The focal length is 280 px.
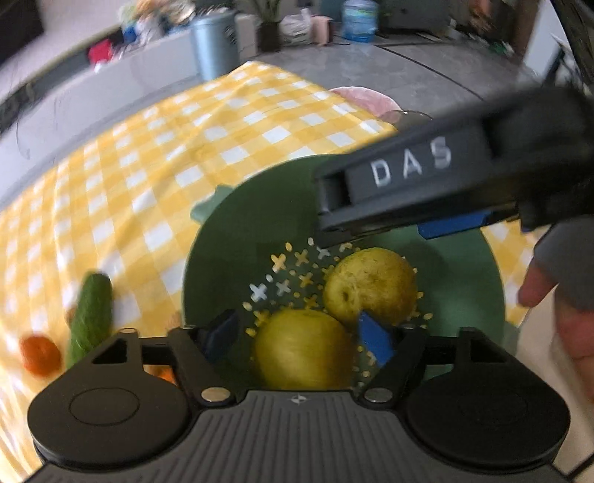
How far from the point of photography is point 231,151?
32.0cm

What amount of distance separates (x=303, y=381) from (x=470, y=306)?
0.13 meters

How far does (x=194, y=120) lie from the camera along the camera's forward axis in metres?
0.37

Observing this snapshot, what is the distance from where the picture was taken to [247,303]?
0.21m

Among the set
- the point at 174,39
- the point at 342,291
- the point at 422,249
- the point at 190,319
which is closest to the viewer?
the point at 190,319

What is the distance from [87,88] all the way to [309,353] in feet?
5.40

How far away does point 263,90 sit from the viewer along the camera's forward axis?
15.93 inches

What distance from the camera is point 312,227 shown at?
0.24 m

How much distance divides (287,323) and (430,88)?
5.768 feet

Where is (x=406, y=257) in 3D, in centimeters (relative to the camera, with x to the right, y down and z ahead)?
(9.2, 0.8, 22.5)

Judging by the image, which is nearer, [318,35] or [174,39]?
[174,39]

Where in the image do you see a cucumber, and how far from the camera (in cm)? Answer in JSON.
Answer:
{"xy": [91, 316], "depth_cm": 17.6}

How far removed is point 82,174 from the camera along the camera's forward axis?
31.6 centimetres

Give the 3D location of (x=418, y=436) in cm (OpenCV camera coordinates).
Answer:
(2.6, 4.0, 4.5)

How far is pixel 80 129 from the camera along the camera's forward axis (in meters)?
1.08

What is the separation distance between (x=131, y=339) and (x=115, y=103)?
1.65 m

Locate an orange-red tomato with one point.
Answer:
(39, 355)

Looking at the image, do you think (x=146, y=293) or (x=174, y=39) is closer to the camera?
(x=146, y=293)

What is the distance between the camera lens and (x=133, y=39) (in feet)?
3.46

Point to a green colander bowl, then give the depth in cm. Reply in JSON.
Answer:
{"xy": [230, 245], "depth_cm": 18.6}
